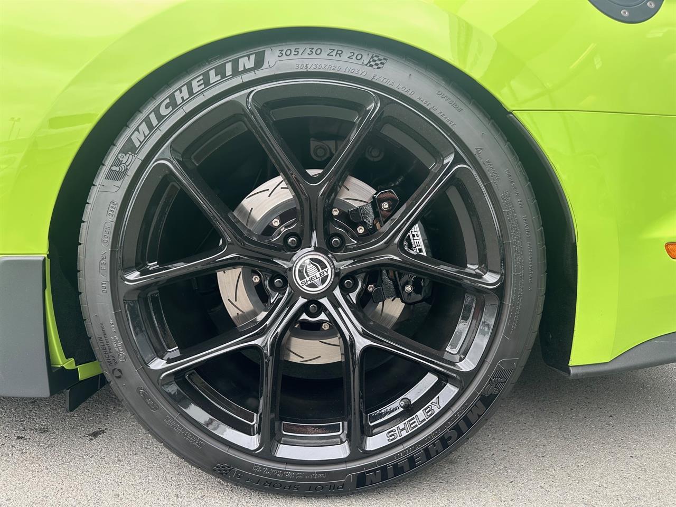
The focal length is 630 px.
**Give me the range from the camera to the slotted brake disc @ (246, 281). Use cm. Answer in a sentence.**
The slotted brake disc @ (246, 281) sits about 111.4cm away.

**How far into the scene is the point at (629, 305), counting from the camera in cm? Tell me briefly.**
Roughly 99.4cm.

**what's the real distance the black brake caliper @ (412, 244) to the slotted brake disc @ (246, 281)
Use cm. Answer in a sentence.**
That's roughly 30.1cm.

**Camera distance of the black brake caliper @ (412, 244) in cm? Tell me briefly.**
112.6cm.

